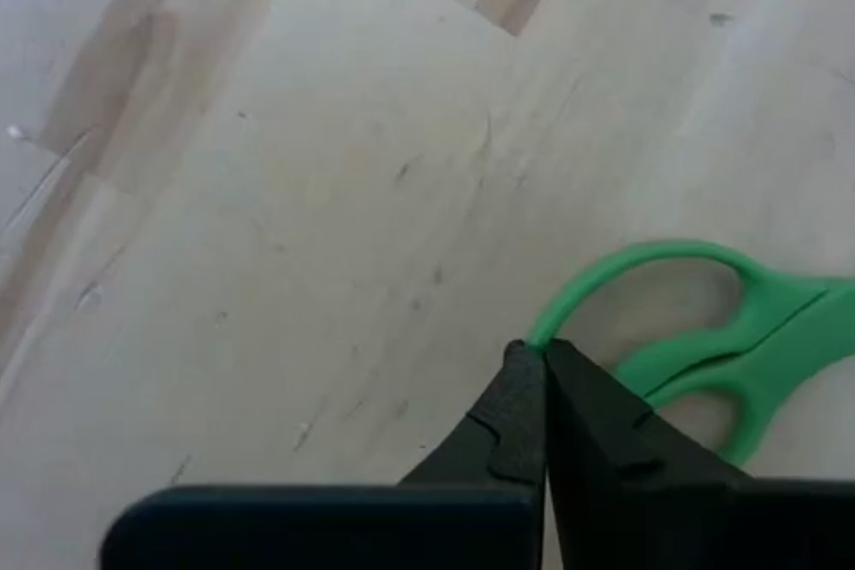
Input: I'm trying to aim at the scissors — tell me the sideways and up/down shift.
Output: 57 mm to the right, 6 mm up
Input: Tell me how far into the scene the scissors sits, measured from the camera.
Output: 115 mm
